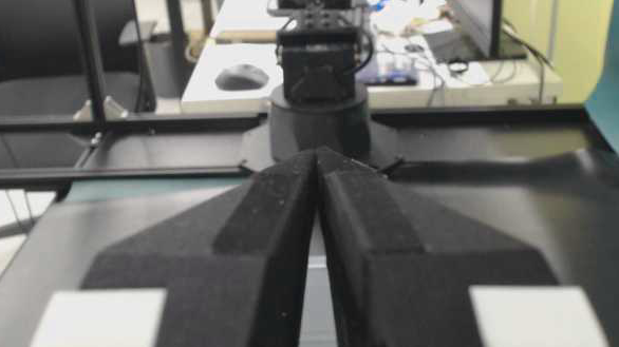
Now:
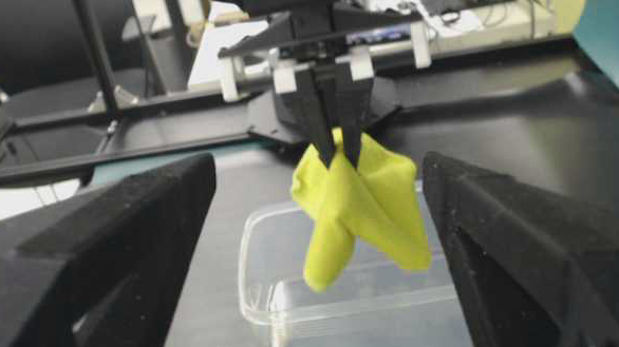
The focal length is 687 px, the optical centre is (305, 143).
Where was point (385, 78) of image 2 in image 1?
[387, 127]
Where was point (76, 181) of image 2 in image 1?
[51, 195]
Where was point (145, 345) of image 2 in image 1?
on the gripper
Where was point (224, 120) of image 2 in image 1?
[215, 149]
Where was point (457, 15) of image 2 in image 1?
[466, 66]
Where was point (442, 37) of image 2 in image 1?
[447, 87]
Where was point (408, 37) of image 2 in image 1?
[413, 82]
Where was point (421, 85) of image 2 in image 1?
[425, 140]
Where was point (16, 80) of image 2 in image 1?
[3, 68]
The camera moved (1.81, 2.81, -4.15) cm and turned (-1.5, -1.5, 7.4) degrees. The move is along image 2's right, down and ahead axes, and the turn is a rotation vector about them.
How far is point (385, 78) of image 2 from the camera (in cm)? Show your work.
In image 1: (387, 127)
Lens distortion: small
Corrected for the turn = (387, 127) rotated by (1.5, 1.5, -7.4) degrees = (401, 97)
Shift in y = 97 - 78 = 19 px
Pixels from centre = 97 - 143 = -46 px
Depth = (focal length · move down - pixels from centre · move ahead) / shift = (687 · 2.81 - (-46) · (-4.15)) / 19 = (1930.47 - 190.9) / 19 = 1739.57 / 19 = 91.6 cm
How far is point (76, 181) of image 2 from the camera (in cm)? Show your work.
In image 1: (51, 195)
Lens distortion: small
Corrected for the turn = (51, 195) rotated by (1.5, 1.5, -7.4) degrees = (79, 207)
Shift in y = 207 - 181 = 26 px
Pixels from centre = 207 - 143 = 64 px
Depth = (focal length · move down - pixels from centre · move ahead) / shift = (687 · 2.81 - 64 · (-4.15)) / 26 = (1930.47 - (-265.6)) / 26 = 2196.07 / 26 = 84.5 cm
